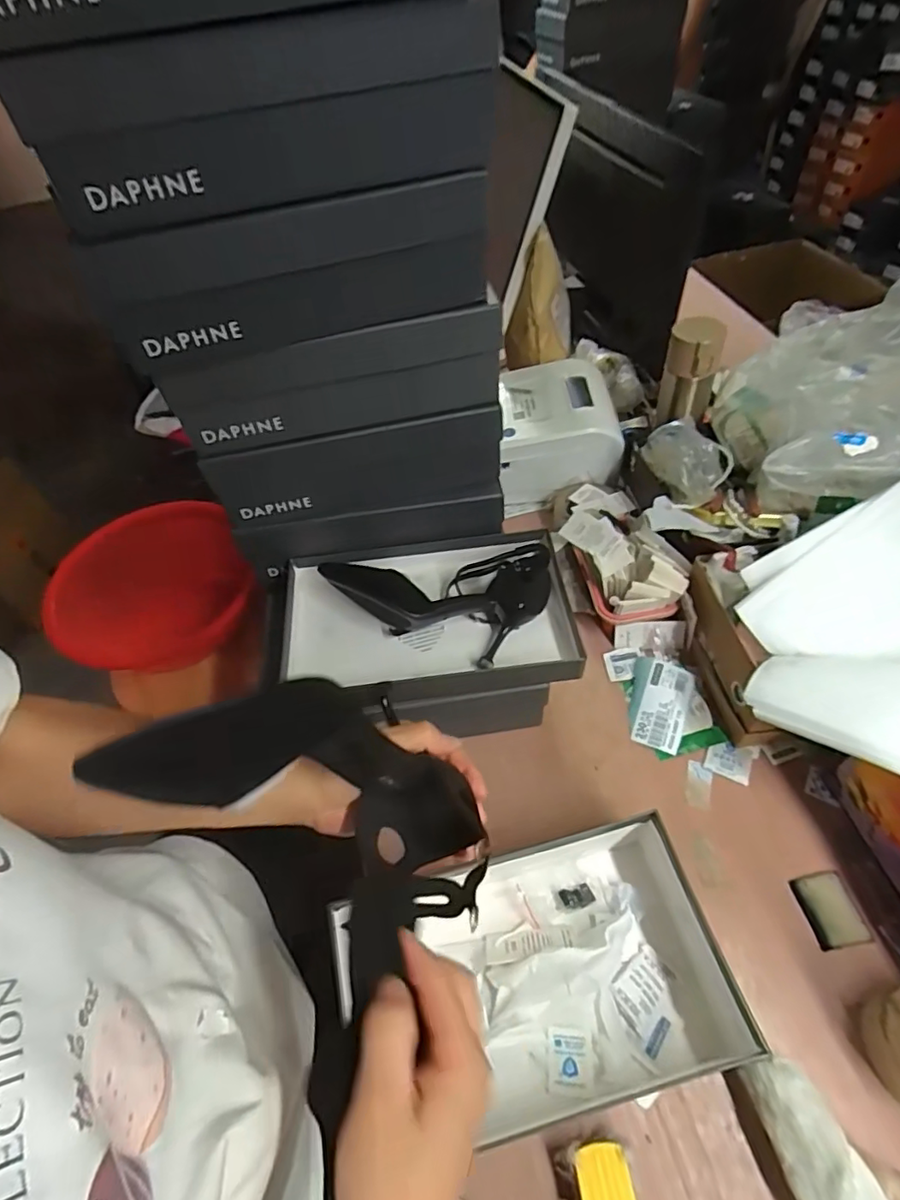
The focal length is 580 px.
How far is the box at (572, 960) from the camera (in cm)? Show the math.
Edges: (479, 1143), (767, 1048)
Physical span ≈ 25.3 cm
Span in the image = √((767 − 479)² + (1143 − 1048)²) = 303 px
Depth = focal length × physical span ÷ span in the image = 580 × 25.3 ÷ 303 = 48.4 cm
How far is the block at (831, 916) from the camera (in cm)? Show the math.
Edges: (812, 873), (850, 947)
Physical span ≈ 7.5 cm
Span in the image = √((850 − 812)² + (947 − 873)²) = 83 px
Depth = focal length × physical span ÷ span in the image = 580 × 7.5 ÷ 83 = 52.4 cm
